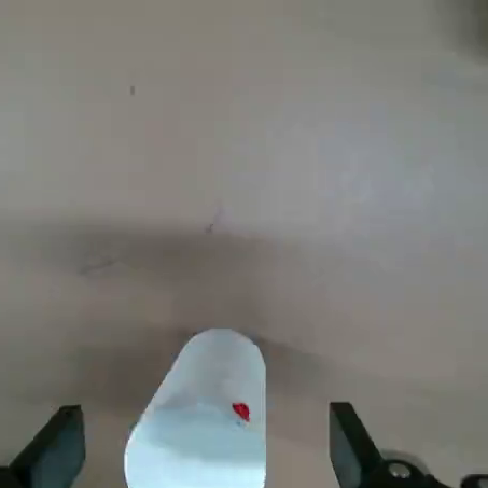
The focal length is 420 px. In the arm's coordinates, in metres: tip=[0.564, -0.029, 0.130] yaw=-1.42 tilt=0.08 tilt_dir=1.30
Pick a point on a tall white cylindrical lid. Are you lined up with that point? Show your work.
Tall white cylindrical lid: at (194, 455)
Where the gripper would land: (231, 337)
Offset right in the image ≈ -0.008 m
Offset up in the image ≈ -0.025 m
Image right, in the arm's axes = (cos(yaw), sin(yaw)) = (cos(-1.42), sin(-1.42)) = (0.150, -0.989)
Image up, in the arm's axes = (-sin(yaw), cos(yaw)) = (0.989, 0.150)
Move = offset right × image right + offset up × image up = -0.008 × (0.150, -0.989) + (-0.025) × (0.989, 0.150) = (-0.026, 0.004) m
Target = tip + move = (0.564, -0.029) + (-0.026, 0.004) = (0.538, -0.025) m
Length of the move = √((-0.026)² + 0.004²) = 0.026 m
Lined up (within 0.02 m)? 0.026 ≥ 0.02, so no
